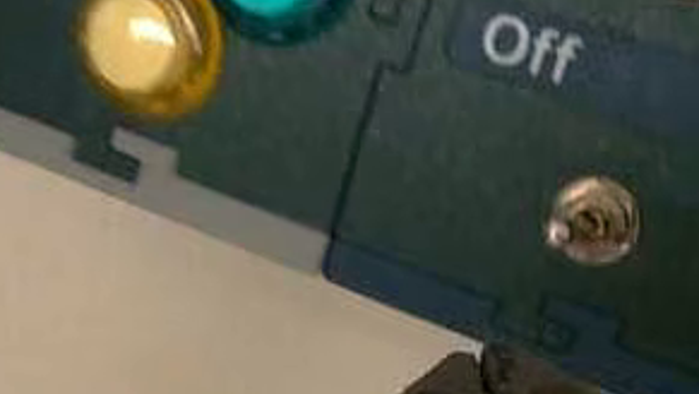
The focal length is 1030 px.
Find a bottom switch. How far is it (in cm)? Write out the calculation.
Pixel: (592, 219)
Opposite edges: (550, 206), (637, 235)
Apparent size = sqrt((637 - 550)^2 + (235 - 206)^2) = 92 px
True size: about 1.7 cm
Depth = focal length * true size / apparent size = 1030 * 1.7 / 92 = 19.0 cm
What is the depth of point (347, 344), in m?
0.32
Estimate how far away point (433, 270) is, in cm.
21.0
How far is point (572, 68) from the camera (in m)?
0.19
